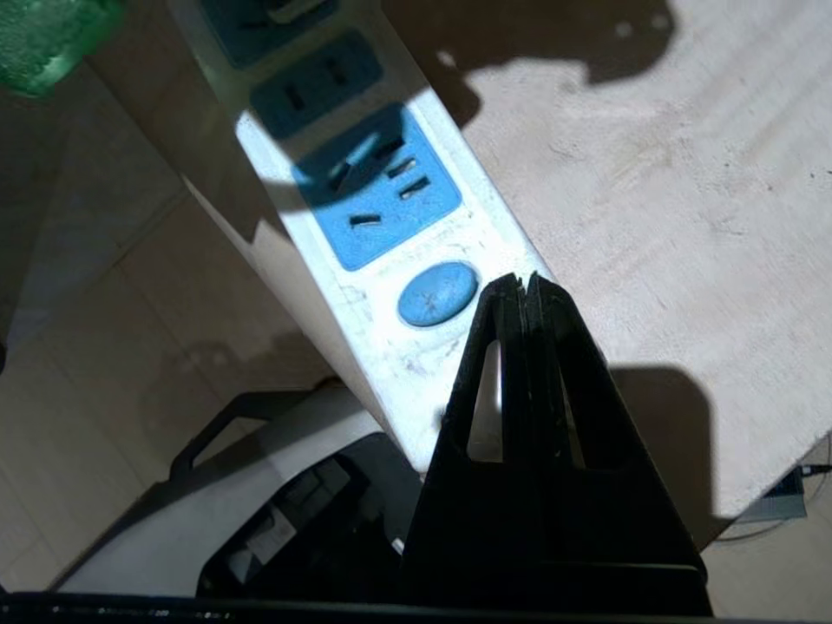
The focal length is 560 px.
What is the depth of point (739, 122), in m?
0.127
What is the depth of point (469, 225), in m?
0.121
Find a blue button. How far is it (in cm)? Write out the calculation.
Position in the image: (435, 294)
Endpoints: (403, 319), (471, 270)
Span in the image = sqrt((471 - 403)**2 + (319 - 270)**2) = 84 px
True span ~ 1.8 cm
Depth = focal length * true span / span in the image = 560 * 1.8 / 84 = 12.0 cm
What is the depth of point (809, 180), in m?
0.123
